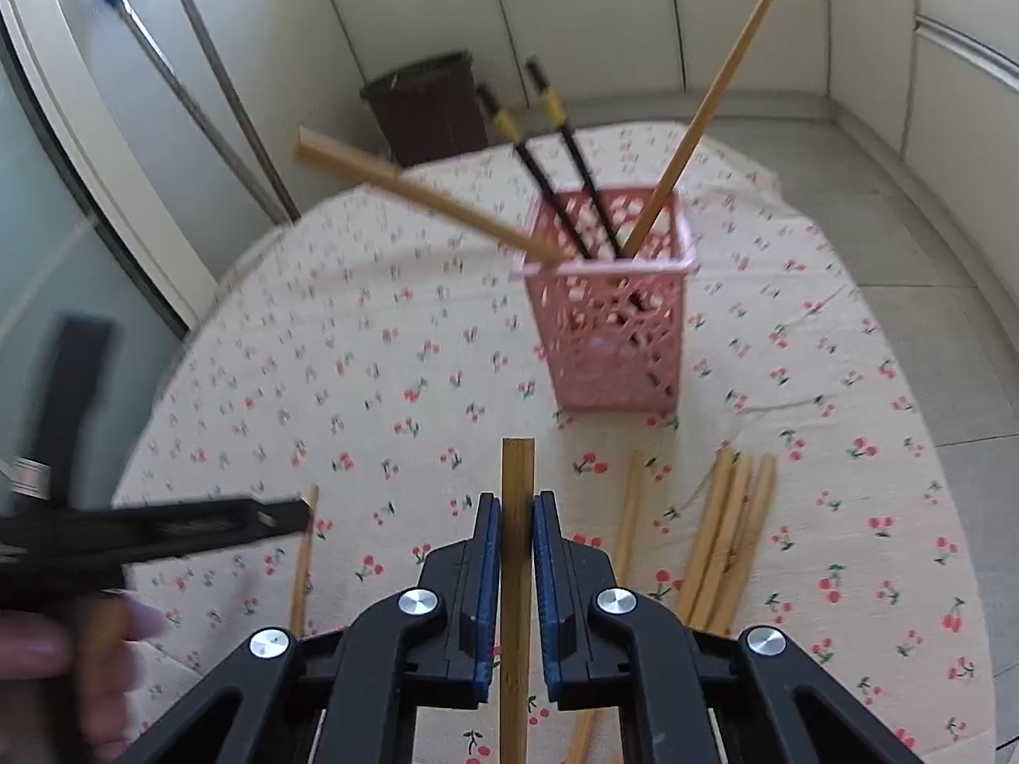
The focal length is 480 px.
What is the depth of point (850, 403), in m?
0.228
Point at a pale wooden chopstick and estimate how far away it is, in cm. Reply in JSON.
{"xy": [584, 730], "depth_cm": 16.4}
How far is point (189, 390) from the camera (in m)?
0.387
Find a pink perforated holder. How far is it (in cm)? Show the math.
Position in the image: (610, 318)
Endpoints: (530, 298), (684, 305)
Size in pixels = sqrt((684 - 530)^2 + (305 - 298)^2) = 154 px
True size: about 6.8 cm
Depth = focal length * true size / size in pixels = 480 * 6.8 / 154 = 21.2 cm
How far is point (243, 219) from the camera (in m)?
0.658
